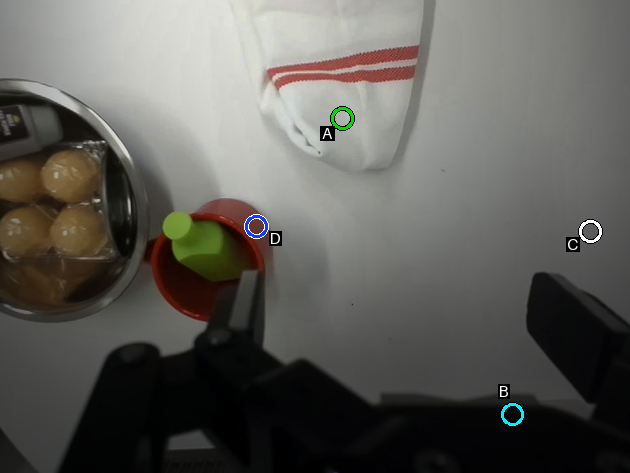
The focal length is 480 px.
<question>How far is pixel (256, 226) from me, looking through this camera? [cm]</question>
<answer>40.3 centimeters, roughly.</answer>
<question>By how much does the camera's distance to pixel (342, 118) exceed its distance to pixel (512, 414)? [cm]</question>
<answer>by 27.0 centimeters</answer>
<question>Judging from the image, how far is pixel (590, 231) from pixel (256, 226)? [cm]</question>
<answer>~29.0 centimeters</answer>
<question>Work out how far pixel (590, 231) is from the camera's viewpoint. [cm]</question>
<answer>Maybe 42.5 centimeters.</answer>
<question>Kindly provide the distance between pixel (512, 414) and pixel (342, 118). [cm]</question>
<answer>About 29.8 centimeters.</answer>
